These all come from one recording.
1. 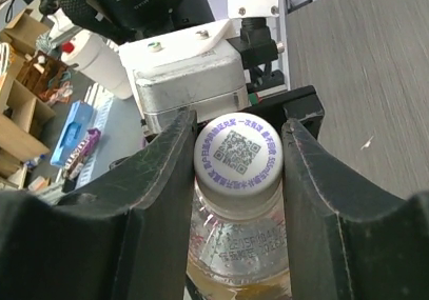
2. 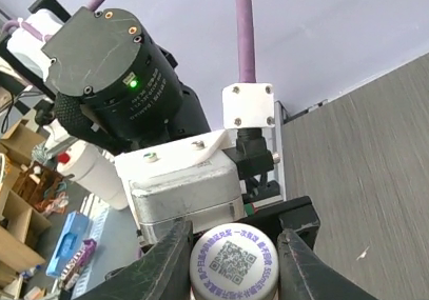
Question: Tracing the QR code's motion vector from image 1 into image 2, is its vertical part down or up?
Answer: down

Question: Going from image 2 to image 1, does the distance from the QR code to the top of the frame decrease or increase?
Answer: decrease

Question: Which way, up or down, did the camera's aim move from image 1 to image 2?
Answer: up

